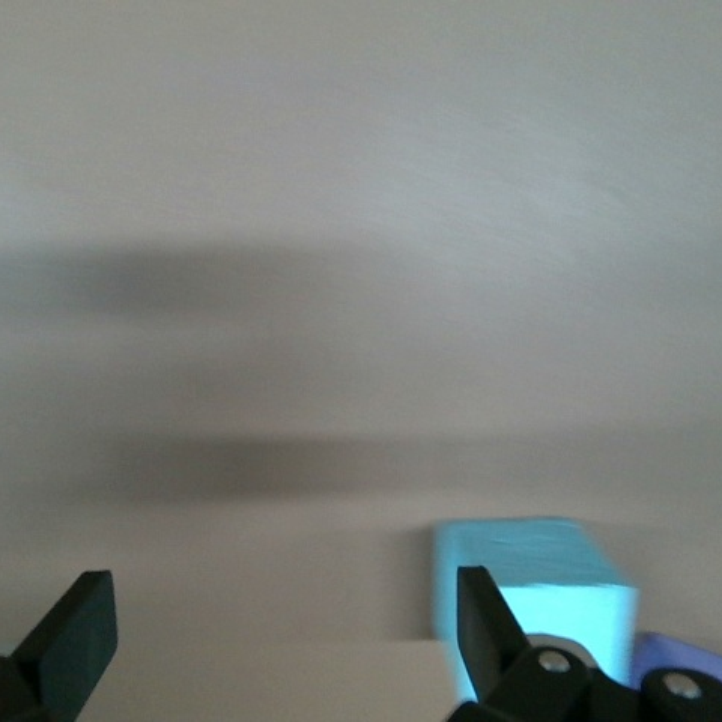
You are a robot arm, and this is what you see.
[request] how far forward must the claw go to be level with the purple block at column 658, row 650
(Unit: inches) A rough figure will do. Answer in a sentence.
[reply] Along the gripper's pointing direction, the purple block at column 658, row 650 lies ahead of the fingertips by 4 inches.
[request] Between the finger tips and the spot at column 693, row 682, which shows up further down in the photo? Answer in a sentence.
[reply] In the photo, the spot at column 693, row 682 appears further down.
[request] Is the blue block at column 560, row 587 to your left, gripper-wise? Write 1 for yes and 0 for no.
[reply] 0
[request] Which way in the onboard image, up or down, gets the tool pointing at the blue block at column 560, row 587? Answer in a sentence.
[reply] To be aimed dead at the blue block at column 560, row 587, I should move in my camera view down.
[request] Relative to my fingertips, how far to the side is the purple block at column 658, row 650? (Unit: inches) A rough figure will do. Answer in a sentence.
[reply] In the left-right direction, the purple block at column 658, row 650 is displaced from the claw by 7 inches right.
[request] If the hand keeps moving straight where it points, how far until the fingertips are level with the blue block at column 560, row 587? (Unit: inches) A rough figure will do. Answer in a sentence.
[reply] The approach depth from the fingertips to the blue block at column 560, row 587 is about 2 inches.
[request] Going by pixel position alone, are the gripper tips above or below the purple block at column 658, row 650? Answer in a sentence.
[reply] The gripper tips appear above the purple block at column 658, row 650 in the 2D image.
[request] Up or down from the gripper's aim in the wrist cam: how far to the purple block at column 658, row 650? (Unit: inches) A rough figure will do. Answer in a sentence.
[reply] Seen from the wrist camera, the purple block at column 658, row 650 sits off the gripper axis vertically, at 4 inches down.
